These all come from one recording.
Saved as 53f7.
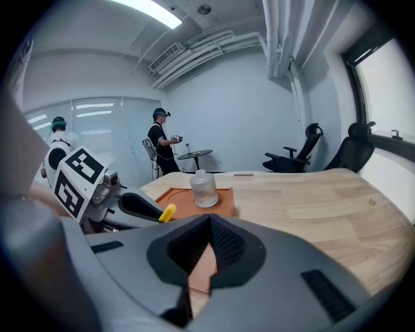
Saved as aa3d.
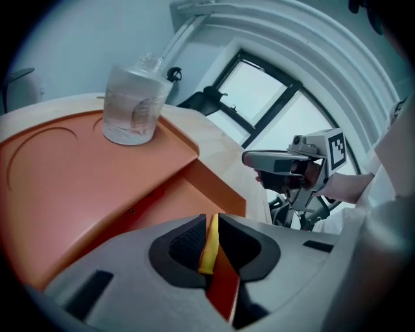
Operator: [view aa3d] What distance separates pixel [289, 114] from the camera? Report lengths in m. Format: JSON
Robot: {"result_m": 0.92}
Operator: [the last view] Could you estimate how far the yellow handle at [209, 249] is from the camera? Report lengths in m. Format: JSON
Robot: {"result_m": 0.11}
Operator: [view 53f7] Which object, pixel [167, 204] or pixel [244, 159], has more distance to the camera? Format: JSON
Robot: {"result": "pixel [244, 159]"}
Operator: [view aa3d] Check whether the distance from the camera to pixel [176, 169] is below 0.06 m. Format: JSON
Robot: {"result": false}
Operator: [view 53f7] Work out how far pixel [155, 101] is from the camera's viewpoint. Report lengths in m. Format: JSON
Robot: {"result_m": 2.21}
